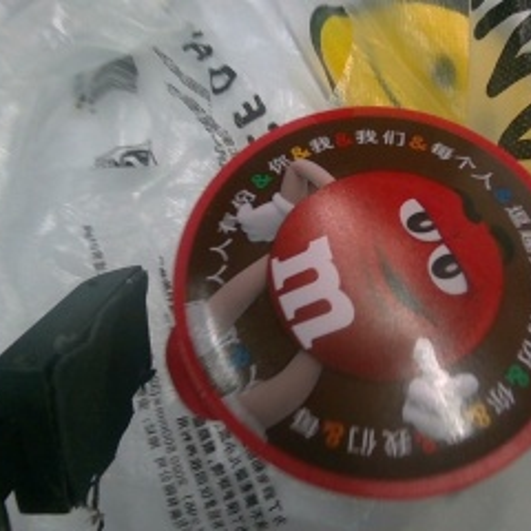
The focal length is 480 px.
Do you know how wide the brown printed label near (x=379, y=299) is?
5.9 cm.
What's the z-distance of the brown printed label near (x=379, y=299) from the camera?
7.0 cm.
